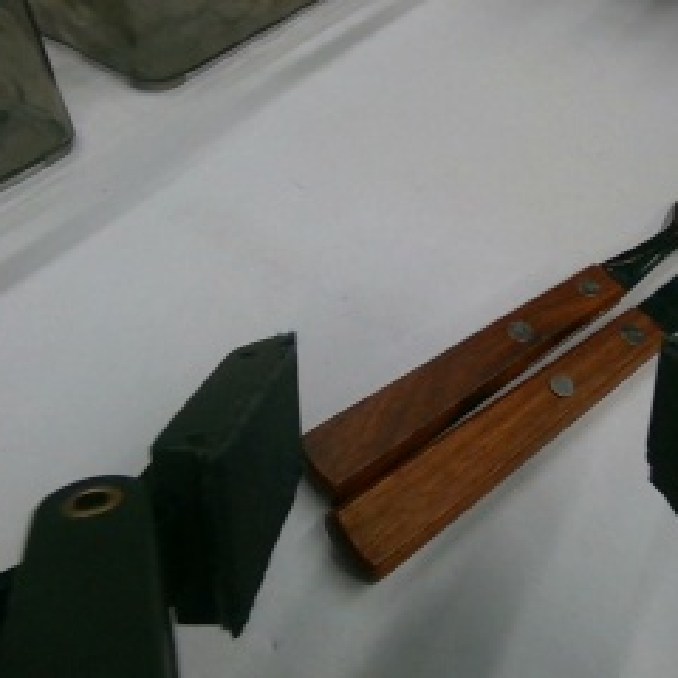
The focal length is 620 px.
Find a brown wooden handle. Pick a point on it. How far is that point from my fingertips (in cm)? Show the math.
Where the fingertips would meet: pixel (476, 379), depth ≈ 11.4 cm
Brown wooden handle: pixel (416, 501), depth ≈ 12.4 cm
Ahead = object depth - fingertip depth = 12.4 - 11.4 = 1.0 cm
Right of the fingertips ≈ -1.1 cm
Down from the fingertips ≈ 2.5 cm
Straight-line distance = sqrt(ahead^2 + right^2 + down^2) = sqrt(1.0^2 + (-1.1)^2 + 2.5^2) = 2.9 cm
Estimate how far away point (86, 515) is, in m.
0.06
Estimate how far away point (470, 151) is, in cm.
21.1
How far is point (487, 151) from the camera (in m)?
0.21
